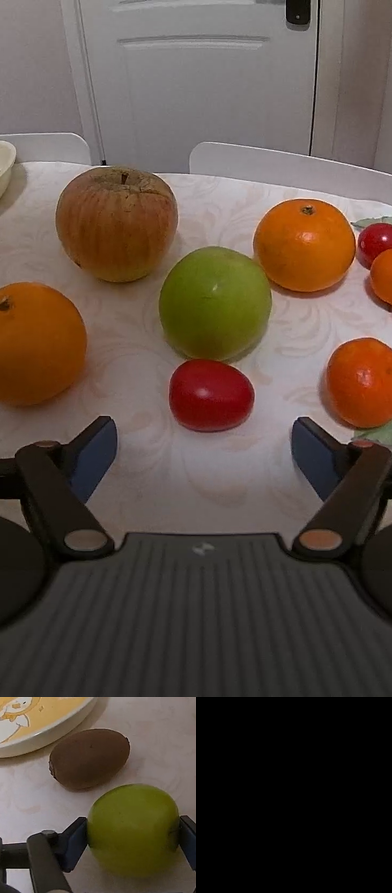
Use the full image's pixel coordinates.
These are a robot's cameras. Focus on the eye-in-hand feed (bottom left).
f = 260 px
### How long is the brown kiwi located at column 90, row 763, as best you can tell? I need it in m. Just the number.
0.067

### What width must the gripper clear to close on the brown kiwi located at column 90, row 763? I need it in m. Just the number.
0.047

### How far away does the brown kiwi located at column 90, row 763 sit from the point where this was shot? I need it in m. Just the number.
0.190

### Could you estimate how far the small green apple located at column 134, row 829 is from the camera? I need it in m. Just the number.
0.124

